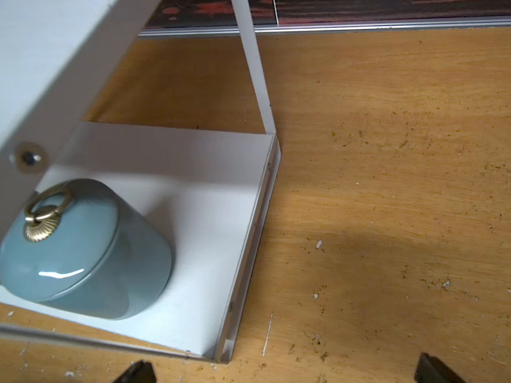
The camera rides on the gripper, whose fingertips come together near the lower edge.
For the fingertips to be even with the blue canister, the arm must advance 7.1 centimetres.
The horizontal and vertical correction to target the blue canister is 11.4 centimetres left and 0.0 centimetres up.
